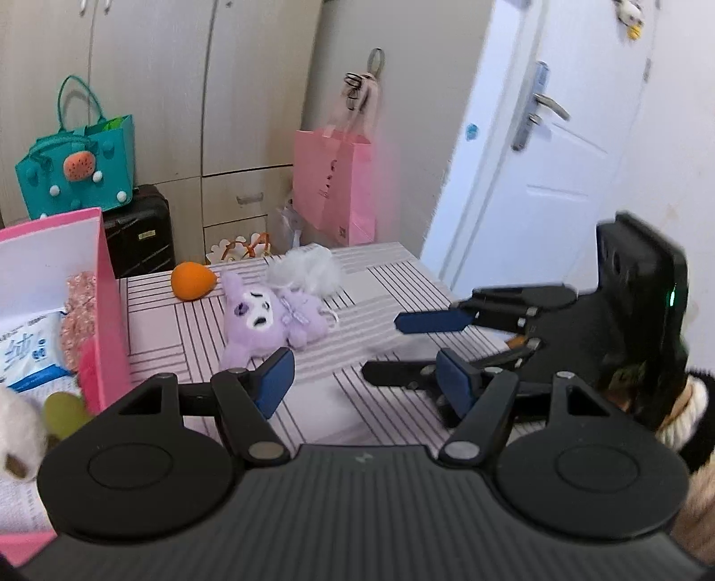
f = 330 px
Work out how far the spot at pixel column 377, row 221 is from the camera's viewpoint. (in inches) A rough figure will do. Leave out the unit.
33

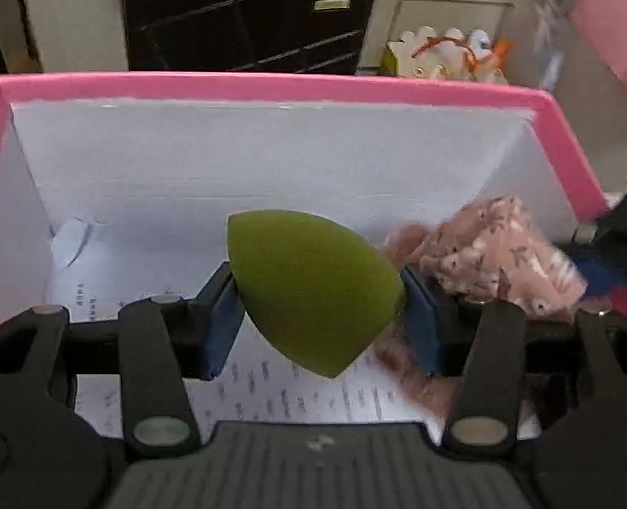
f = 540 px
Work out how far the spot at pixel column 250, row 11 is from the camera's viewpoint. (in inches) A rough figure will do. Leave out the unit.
26

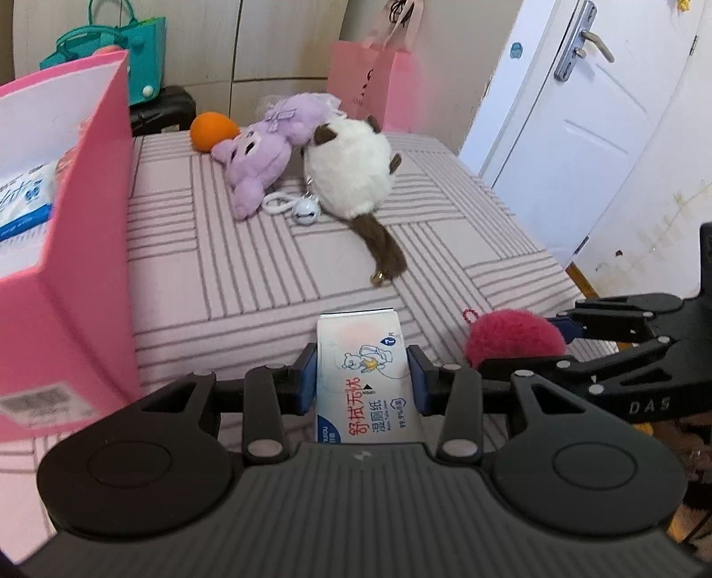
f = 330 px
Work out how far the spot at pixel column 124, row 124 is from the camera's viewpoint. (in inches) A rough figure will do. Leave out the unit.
8

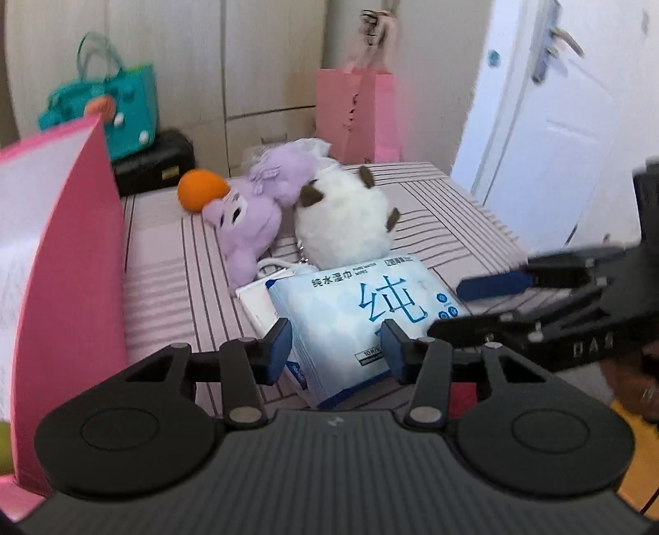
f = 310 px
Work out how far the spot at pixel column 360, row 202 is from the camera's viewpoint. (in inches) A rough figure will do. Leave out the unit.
8

